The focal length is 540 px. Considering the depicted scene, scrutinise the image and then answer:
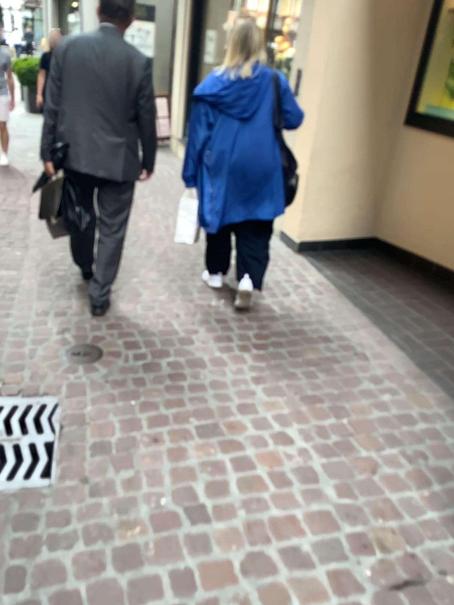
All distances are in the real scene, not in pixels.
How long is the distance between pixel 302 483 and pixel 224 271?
6.07 feet

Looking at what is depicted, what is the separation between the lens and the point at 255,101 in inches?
111

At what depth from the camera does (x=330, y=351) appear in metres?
2.85

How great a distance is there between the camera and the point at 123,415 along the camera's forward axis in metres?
2.22

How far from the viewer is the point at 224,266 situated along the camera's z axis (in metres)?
3.53

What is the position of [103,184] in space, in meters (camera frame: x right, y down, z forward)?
(-0.65, -0.63, 2.87)

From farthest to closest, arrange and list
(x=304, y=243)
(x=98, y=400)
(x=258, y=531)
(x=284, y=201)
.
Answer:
(x=304, y=243) → (x=284, y=201) → (x=98, y=400) → (x=258, y=531)

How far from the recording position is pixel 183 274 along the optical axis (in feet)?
12.2

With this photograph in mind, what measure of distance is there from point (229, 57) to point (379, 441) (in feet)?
6.57

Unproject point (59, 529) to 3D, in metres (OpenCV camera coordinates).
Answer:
(-0.51, 0.69, 1.66)

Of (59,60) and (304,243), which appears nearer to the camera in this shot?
(59,60)

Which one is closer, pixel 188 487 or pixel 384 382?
pixel 188 487

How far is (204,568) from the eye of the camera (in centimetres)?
157

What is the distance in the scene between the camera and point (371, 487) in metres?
1.93

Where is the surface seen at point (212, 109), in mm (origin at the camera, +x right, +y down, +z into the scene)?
(-80, -1025, 2871)

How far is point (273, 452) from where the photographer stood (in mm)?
2076

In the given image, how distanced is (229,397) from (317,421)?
0.39 m

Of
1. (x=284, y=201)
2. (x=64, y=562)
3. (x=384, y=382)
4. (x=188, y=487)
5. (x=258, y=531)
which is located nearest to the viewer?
(x=64, y=562)

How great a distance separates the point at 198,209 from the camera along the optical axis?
3064mm

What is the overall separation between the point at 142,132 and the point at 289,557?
210cm

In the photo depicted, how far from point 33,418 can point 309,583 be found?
1229 millimetres

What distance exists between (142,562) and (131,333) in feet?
4.76

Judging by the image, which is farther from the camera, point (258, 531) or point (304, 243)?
point (304, 243)
